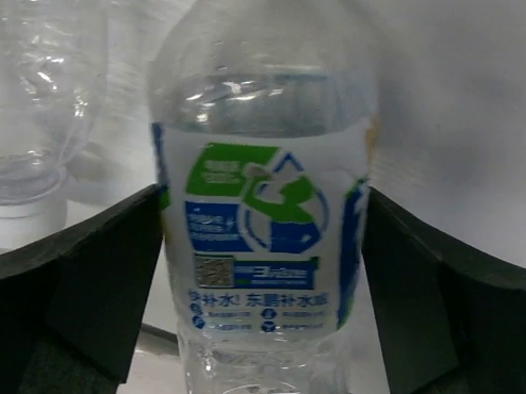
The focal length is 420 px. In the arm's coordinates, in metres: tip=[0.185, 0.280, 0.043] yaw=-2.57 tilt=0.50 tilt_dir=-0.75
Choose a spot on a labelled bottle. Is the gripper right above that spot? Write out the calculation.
Labelled bottle: at (262, 103)
Going straight down, the gripper lands at: (260, 196)
Error right in the image ≈ 0.006 m
Error up in the image ≈ 0.043 m
Image right, in the arm's axes = (cos(yaw), sin(yaw)) = (cos(-2.57), sin(-2.57)) = (-0.841, -0.541)
Image up, in the arm's axes = (-sin(yaw), cos(yaw)) = (0.541, -0.841)
Move = error right × image right + error up × image up = 0.006 × (-0.841, -0.541) + 0.043 × (0.541, -0.841) = (0.018, -0.039) m
New position = tip + move = (0.185, 0.280) + (0.018, -0.039) = (0.203, 0.241) m
Length of the move = √(0.018² + (-0.039)²) = 0.043 m
Lined up (within 0.02 m)? 0.043 ≥ 0.02, so no
